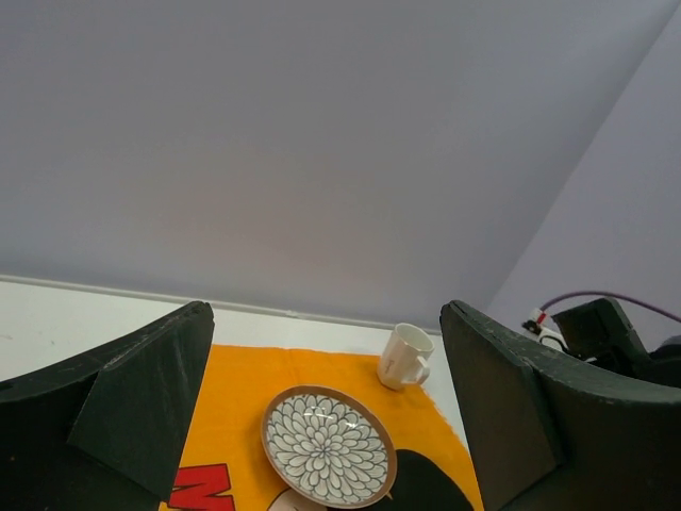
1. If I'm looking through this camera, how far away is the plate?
0.611 m
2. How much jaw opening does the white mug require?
0.092 m
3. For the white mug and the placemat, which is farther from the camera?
the white mug
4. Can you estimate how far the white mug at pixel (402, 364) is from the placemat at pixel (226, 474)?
0.369 m
